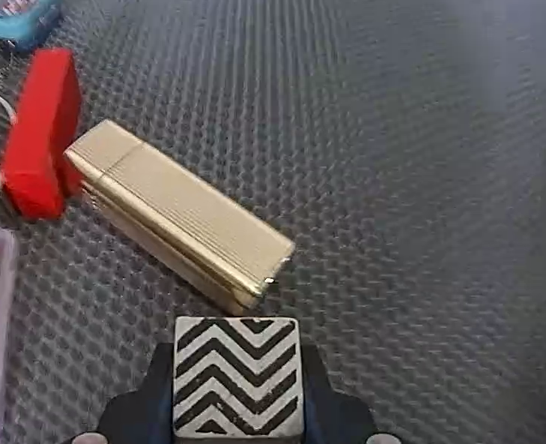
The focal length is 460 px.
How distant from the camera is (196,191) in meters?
0.15

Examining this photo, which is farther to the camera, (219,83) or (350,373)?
(219,83)

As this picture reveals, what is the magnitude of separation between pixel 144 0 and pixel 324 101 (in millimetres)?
115

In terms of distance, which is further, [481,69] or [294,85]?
[481,69]

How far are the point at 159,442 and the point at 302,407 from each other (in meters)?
0.03

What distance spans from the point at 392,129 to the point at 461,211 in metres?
0.05

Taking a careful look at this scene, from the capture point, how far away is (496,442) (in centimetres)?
14.9

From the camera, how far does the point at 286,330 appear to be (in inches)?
4.38

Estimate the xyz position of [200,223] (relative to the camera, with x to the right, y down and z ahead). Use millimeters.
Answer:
(-23, 0, 147)

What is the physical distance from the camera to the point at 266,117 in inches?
7.83

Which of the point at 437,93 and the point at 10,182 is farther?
the point at 437,93

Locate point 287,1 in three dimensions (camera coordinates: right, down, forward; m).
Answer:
(0.010, -0.127, 0.245)

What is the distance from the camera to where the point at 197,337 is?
0.11m

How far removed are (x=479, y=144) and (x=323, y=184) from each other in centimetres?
9.5

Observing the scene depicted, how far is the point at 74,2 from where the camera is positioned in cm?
21.8

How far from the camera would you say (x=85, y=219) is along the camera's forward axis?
16.1 cm

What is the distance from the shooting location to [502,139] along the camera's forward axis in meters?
0.23

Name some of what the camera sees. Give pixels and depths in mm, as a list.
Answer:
- gold ribbed case (180, 215): 147 mm
- red block (41, 136): 141 mm
- grey mat (356, 54): 231 mm
- small black-and-white chevron box (237, 384): 102 mm
- blue tin (22, 10): 184 mm
